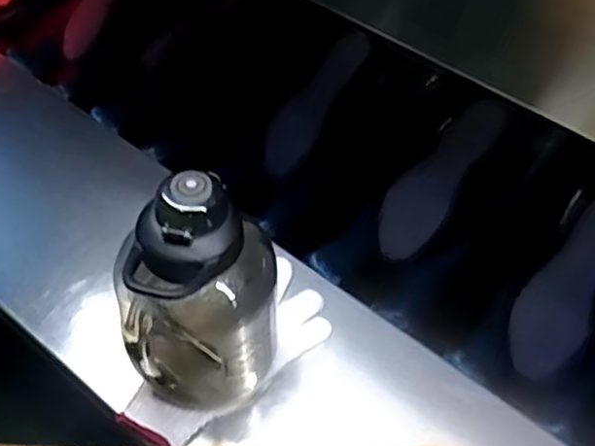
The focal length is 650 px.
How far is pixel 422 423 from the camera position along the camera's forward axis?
58.8cm

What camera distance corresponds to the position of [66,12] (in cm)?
96.7

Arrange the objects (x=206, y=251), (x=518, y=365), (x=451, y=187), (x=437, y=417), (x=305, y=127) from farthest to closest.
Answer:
(x=305, y=127) → (x=451, y=187) → (x=518, y=365) → (x=437, y=417) → (x=206, y=251)

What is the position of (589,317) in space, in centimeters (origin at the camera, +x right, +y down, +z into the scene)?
(29.4, 9.5, 64.9)

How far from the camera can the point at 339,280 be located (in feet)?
2.402

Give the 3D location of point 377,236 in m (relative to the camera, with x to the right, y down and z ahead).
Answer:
(0.093, 0.016, 0.752)

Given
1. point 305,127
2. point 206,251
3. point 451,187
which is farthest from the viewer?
point 305,127

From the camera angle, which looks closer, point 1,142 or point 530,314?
point 530,314

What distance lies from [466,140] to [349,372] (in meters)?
0.312

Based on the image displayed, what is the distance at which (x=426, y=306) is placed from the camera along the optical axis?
709mm

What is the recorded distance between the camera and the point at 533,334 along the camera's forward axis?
26.05 inches

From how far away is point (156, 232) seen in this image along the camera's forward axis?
0.456m

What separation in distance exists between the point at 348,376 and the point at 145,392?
18.9cm

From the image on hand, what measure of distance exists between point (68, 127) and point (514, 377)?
24.51 inches

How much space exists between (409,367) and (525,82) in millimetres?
415

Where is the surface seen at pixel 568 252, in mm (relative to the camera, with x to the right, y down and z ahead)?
(287, 31, 686)

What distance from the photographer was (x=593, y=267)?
26.35 inches

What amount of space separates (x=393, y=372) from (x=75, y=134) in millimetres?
518

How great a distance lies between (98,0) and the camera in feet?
3.075

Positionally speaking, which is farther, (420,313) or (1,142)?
(1,142)

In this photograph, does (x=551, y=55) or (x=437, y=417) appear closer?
(x=437, y=417)

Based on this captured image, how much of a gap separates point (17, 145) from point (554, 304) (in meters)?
0.665

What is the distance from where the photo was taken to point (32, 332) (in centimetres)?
61.8
